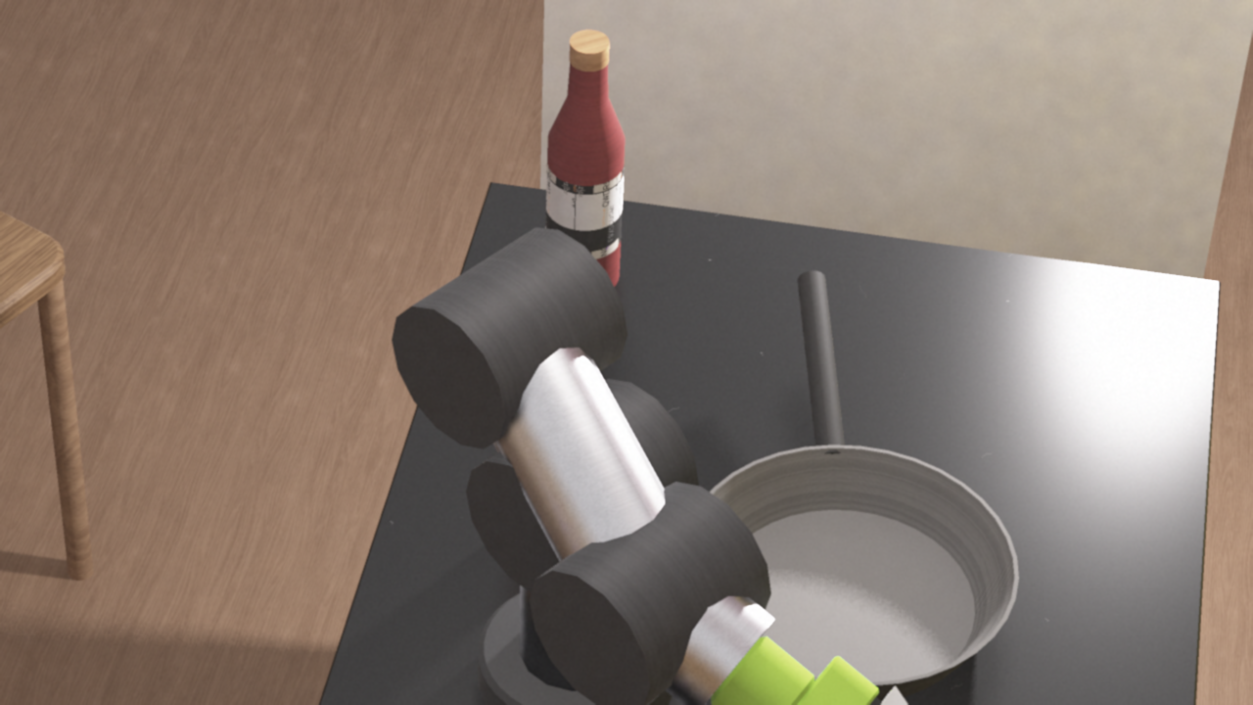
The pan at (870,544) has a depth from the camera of 2.40 metres.
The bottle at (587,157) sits 2.51 metres from the camera.
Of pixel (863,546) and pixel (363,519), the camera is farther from pixel (363,519).
